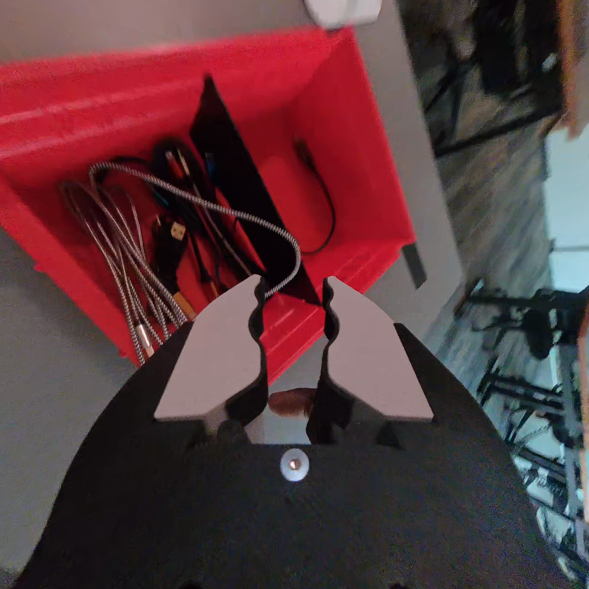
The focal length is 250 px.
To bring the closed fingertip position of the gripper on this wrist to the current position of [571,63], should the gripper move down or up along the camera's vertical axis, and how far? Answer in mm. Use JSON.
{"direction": "up", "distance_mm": 868}

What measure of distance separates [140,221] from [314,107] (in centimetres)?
21.6

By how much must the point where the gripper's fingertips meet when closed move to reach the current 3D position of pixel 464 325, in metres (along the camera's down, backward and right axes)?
(0.283, -2.083, 1.534)

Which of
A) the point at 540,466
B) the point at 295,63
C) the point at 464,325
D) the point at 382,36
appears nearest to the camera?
the point at 295,63

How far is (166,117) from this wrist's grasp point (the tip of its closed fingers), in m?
0.161

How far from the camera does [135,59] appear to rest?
129 millimetres

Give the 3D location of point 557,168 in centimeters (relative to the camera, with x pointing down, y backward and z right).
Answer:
(-165.0, -323.0, 343.5)

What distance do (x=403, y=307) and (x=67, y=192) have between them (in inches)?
18.70

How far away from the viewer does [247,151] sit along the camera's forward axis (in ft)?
0.601

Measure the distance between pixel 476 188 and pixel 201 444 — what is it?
289.3cm

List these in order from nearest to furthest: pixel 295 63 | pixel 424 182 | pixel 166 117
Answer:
1. pixel 166 117
2. pixel 295 63
3. pixel 424 182

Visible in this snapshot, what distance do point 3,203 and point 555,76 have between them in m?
1.739

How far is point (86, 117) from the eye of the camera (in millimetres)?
145

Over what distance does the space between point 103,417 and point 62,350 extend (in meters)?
0.192

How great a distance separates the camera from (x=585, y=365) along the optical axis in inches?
60.10

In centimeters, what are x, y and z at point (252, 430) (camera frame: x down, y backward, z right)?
(16.0, -29.0, -5.0)

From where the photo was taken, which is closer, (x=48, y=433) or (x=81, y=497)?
(x=81, y=497)

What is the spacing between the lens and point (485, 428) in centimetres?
6.1

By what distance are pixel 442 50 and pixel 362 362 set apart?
103.73 inches

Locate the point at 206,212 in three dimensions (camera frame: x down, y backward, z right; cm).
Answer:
(-7.8, -23.5, -8.3)

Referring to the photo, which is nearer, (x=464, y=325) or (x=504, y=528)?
(x=504, y=528)

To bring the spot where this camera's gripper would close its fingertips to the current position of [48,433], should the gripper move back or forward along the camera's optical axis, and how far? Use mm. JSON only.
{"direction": "forward", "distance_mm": 51}

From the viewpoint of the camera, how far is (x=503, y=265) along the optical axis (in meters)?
2.718

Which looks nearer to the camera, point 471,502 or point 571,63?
point 471,502

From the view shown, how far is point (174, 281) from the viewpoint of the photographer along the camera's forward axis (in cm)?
22.5

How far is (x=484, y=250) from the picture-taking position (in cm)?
239.5

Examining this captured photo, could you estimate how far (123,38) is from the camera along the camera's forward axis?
0.677 ft
